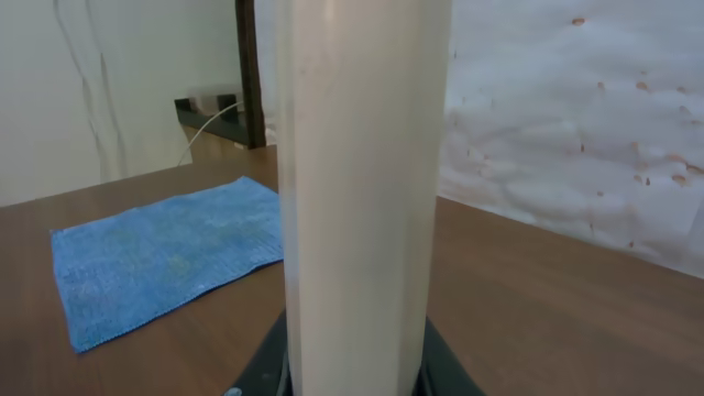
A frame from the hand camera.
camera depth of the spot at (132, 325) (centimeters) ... 33.5
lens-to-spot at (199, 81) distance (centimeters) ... 149.2
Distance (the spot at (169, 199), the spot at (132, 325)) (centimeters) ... 32.2
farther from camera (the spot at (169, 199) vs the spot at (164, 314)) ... spot at (169, 199)
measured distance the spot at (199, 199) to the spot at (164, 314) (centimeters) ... 29.2
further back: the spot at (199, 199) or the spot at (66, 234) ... spot at (199, 199)
